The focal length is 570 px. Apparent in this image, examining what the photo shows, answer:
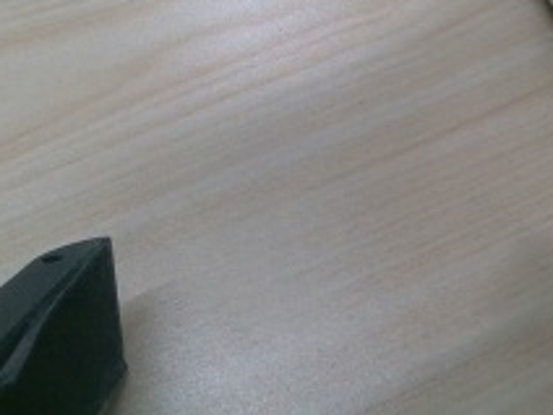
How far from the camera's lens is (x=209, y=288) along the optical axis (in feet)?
0.37

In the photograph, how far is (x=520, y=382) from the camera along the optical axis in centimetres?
10.3

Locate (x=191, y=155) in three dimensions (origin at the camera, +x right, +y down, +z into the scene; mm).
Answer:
(-19, -12, 129)

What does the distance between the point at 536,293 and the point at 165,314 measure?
0.07 metres

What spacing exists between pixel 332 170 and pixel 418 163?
0.065 ft

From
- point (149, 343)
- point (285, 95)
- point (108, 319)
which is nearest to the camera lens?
point (108, 319)

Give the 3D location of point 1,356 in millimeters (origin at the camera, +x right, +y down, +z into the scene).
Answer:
(-30, 16, 62)

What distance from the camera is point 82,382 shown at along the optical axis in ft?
0.26

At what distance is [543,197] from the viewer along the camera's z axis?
0.404 feet

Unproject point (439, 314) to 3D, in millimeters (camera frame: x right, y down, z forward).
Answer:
(32, 21, 110)

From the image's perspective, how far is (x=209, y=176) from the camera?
4.98 inches

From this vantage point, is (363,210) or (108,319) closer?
(108,319)

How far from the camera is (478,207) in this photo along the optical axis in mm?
122

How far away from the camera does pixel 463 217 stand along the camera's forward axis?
121 millimetres

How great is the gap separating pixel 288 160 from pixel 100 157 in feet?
0.14

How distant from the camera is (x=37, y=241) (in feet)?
0.39

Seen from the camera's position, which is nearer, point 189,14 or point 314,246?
point 314,246

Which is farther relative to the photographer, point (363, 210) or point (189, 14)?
point (189, 14)

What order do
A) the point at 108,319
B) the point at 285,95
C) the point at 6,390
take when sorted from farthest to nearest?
the point at 285,95 > the point at 108,319 > the point at 6,390

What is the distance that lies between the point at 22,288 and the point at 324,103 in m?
0.08

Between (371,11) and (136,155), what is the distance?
7.3 cm

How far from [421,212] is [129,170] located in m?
0.07

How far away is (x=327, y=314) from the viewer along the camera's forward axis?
0.362 ft
